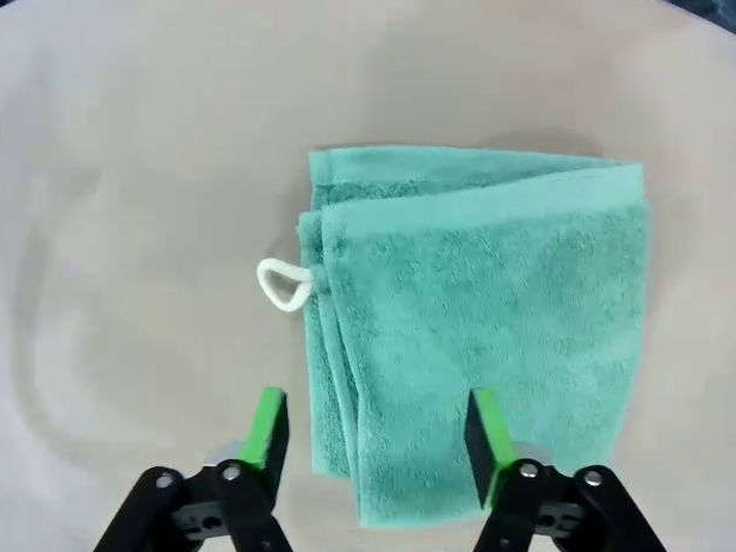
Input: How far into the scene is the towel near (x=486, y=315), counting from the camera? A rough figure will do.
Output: roughly 20 centimetres
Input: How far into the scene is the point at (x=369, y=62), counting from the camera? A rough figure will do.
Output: roughly 20 centimetres
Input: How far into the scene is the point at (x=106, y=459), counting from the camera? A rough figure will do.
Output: roughly 25 centimetres
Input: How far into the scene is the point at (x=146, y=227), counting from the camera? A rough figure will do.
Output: roughly 22 centimetres
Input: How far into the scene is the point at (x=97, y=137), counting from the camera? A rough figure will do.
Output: roughly 21 centimetres
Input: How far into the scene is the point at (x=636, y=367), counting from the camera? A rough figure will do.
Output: roughly 21 centimetres
